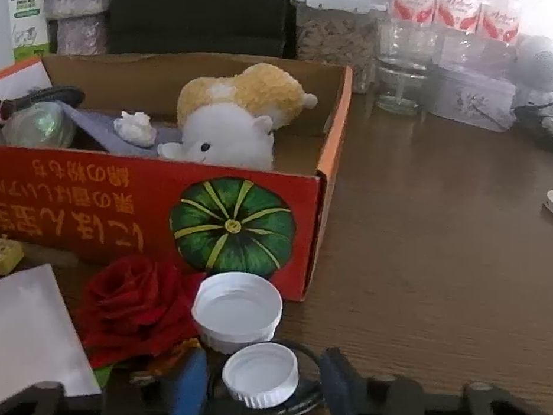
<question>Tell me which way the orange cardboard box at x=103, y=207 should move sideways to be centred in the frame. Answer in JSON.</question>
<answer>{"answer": "right"}</answer>
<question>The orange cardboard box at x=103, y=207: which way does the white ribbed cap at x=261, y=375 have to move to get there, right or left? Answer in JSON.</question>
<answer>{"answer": "left"}</answer>
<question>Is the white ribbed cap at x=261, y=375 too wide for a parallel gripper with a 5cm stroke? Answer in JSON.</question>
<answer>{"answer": false}</answer>
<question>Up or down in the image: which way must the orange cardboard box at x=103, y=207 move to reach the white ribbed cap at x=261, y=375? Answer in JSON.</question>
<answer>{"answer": "down"}</answer>
